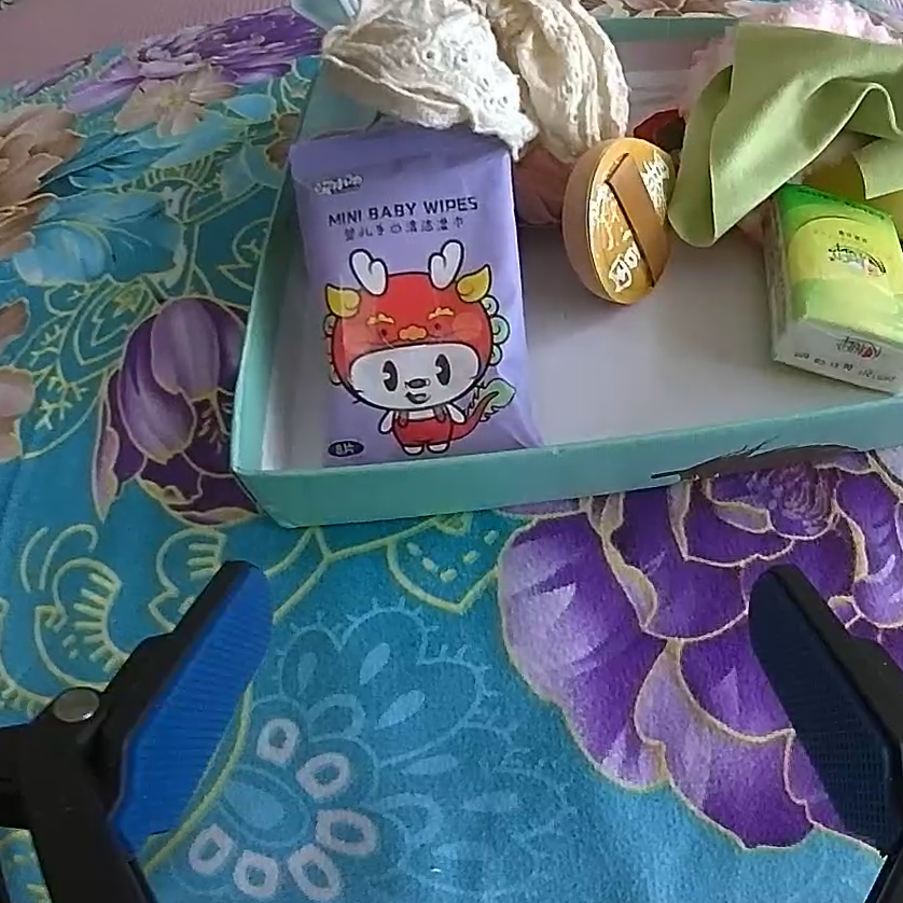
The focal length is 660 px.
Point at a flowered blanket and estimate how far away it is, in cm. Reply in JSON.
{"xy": [654, 700], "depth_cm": 13.1}
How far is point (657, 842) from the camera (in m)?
0.111
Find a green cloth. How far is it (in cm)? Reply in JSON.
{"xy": [825, 117], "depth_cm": 18.0}
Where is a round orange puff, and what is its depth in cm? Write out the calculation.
Position in the image: (617, 225)
Endpoints: (615, 303), (617, 138)
Apparent size = sqrt((617 - 615)**2 + (303 - 138)**2) = 165 px
Real size ~ 4.7 cm
Distance from the camera = focal length * real size / apparent size = 660 * 4.7 / 165 = 18.8 cm
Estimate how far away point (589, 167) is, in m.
0.173
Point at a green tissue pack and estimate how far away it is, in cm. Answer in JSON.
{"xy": [841, 289], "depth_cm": 16.6}
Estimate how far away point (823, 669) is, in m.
0.080
